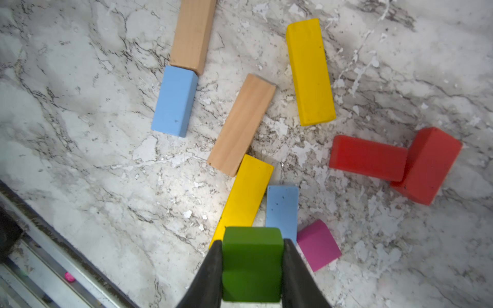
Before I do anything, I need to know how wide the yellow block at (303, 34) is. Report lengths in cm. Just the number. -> 3.2
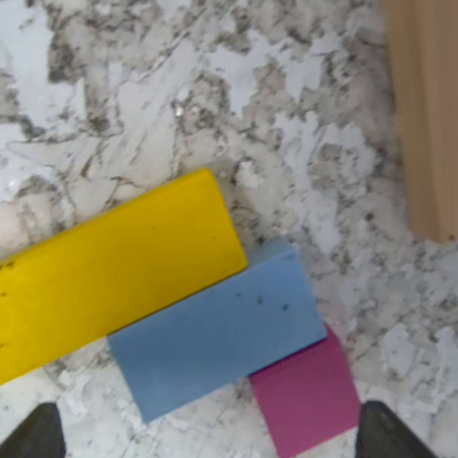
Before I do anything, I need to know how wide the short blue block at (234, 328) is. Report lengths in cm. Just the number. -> 2.8
